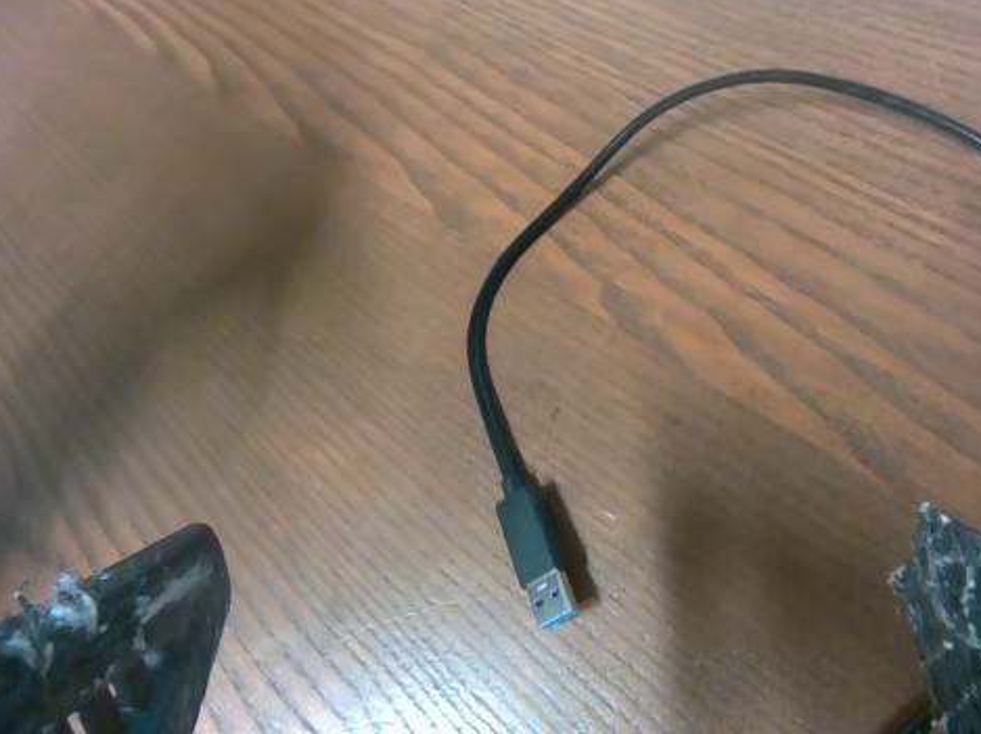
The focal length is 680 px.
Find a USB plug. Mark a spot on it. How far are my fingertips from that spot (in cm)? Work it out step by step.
Where the fingertips would meet: at (550, 603), depth ≈ 9.5 cm
USB plug: at (528, 528), depth ≈ 19.6 cm
Ahead = object depth − fingertip depth = 19.6 − 9.5 = 10.1 cm
Right of the fingertips ≈ -0.7 cm
Down from the fingertips ≈ 1.5 cm
Distance = √(ahead² + right² + down²) = √(10.1² + (-0.7)² + 1.5²) = 10.2 cm
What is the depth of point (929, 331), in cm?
20.3
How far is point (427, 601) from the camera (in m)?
0.20
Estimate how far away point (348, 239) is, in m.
0.27
